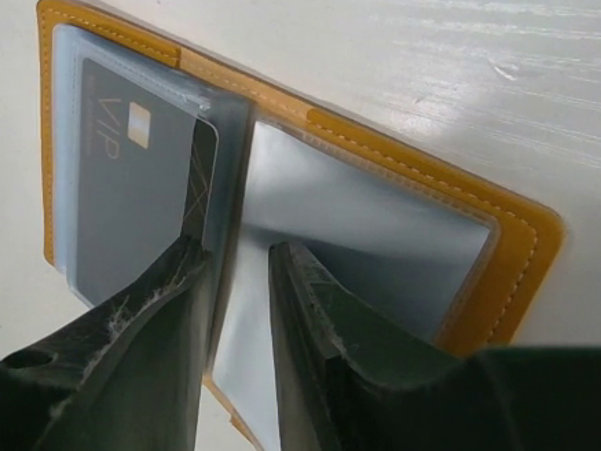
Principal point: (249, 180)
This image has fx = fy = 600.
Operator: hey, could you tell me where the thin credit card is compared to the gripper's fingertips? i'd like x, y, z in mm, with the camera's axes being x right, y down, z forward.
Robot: (-26, -29, 14)
